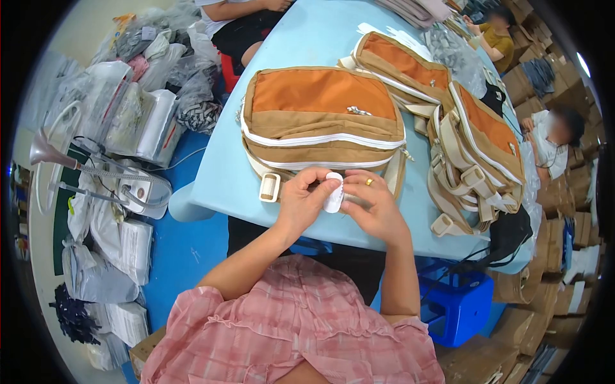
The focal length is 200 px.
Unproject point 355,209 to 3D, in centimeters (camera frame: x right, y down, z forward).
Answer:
(6.4, 2.4, 27.5)

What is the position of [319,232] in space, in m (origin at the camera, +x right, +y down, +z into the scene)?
(0.014, 0.068, 0.331)

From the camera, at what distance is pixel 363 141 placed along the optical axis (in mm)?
312

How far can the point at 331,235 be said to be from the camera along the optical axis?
0.331 meters

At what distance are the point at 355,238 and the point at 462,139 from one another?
0.266 m

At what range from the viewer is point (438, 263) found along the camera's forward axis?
96.7 cm

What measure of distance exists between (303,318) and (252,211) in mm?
190

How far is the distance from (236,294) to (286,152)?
0.787ft

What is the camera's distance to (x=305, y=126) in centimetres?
29.0

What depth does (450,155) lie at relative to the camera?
10.57 inches

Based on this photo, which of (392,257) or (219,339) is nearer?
(219,339)

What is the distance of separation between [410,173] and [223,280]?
1.318 feet

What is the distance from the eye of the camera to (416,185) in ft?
1.208

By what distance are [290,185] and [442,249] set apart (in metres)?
0.353

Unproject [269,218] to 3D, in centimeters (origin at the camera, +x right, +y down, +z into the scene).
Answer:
(-6.9, 4.4, 32.0)

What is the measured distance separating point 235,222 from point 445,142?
23.50 inches

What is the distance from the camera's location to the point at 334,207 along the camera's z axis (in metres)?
0.299

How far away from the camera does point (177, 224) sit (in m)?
0.952

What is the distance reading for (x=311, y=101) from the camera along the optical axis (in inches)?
12.71
